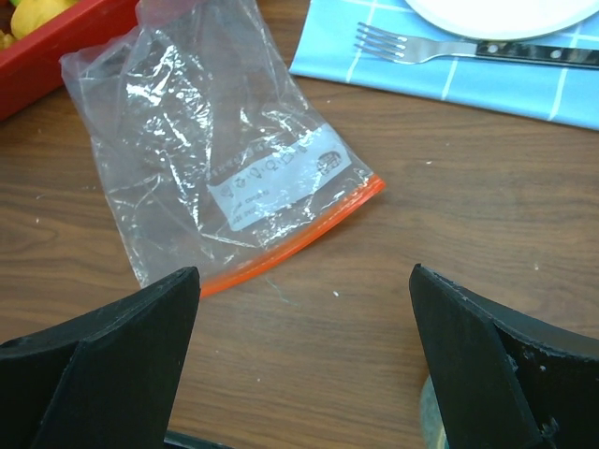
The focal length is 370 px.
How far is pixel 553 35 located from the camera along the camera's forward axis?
11.28 inches

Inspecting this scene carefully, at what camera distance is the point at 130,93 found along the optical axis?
0.330 metres

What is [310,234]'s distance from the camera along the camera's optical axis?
0.290 metres

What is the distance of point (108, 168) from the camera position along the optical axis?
0.361 meters

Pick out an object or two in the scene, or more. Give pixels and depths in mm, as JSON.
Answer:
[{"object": "fork", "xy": [449, 47], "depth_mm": 305}]

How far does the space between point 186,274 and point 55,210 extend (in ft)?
1.216

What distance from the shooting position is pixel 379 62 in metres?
0.321

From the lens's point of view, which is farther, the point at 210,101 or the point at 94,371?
the point at 210,101

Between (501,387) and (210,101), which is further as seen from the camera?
(210,101)

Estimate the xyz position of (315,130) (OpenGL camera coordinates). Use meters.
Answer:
(0.008, 0.090, -0.332)

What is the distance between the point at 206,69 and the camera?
350mm

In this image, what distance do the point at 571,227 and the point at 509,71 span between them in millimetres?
134

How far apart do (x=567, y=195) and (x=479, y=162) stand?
70mm

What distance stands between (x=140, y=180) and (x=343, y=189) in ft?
0.696

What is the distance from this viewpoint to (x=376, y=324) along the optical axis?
1.049ft

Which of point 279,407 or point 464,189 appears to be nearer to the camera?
point 464,189

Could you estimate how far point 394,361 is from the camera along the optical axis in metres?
0.315

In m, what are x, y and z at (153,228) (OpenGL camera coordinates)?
(-0.159, 0.002, -0.378)
